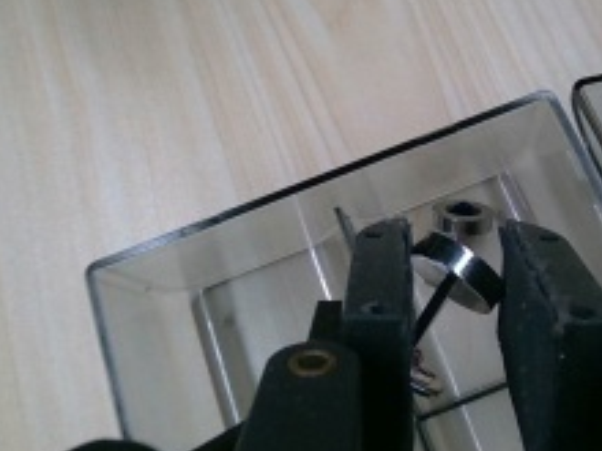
[request] what is distance of pixel (348, 140) to the camera
(Unit: mm) Roughly is fine. Just the number.
[reply] 198
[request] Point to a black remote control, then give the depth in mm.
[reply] Black remote control not visible
[request] Does pixel (461, 422) or the small silver disc at pixel (455, 271) sit farther from the camera?
[reply] pixel (461, 422)
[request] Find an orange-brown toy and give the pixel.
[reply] Not in the image
[request] If you measured straight from pixel (132, 386) to pixel (288, 425) with a ruler, what would you get? (Unit: mm) Roughly is fine. Just the number.
[reply] 102
